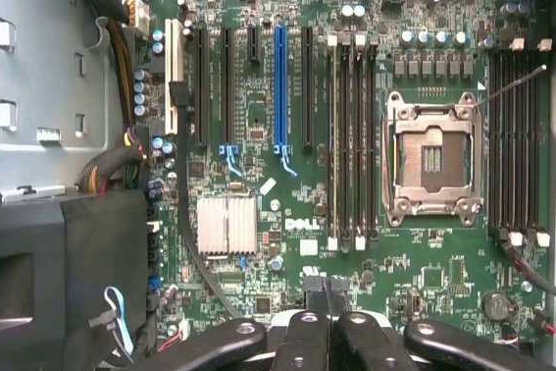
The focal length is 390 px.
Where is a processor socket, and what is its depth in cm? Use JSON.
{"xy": [432, 152], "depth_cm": 29.6}
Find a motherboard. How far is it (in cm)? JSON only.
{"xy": [354, 169], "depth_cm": 29.6}
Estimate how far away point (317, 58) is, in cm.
29.8
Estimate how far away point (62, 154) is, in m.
0.225
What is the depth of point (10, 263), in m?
0.173
